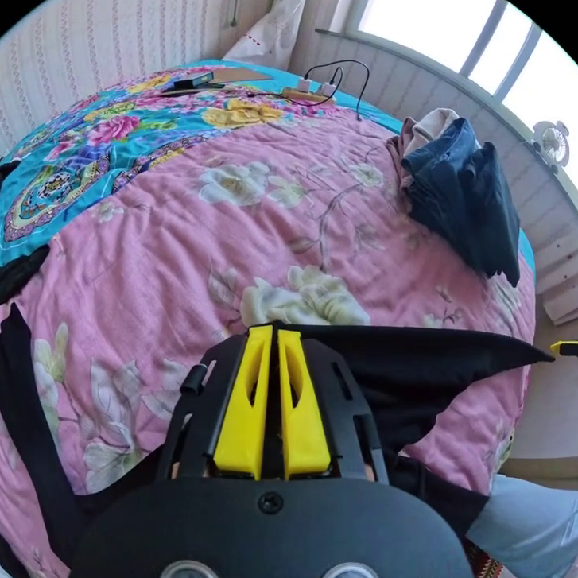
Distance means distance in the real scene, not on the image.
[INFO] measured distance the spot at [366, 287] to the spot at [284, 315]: 17.3 cm
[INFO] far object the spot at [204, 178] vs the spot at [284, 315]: The spot at [204, 178]
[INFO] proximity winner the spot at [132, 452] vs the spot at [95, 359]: The spot at [132, 452]
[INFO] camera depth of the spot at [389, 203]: 56.5 cm
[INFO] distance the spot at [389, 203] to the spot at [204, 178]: 46.9 cm
